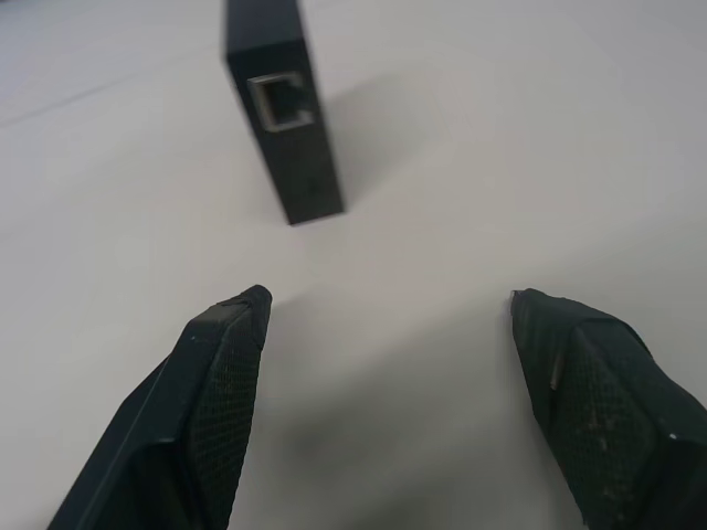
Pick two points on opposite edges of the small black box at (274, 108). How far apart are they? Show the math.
Actual size ≈ 1.7 cm
Edge pixels: (247, 115), (317, 99)
Size in pixels = √((317 − 247)² + (115 − 99)²) = 72 px
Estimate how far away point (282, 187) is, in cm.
12.2
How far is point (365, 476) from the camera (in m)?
0.090
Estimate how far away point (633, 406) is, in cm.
5.8
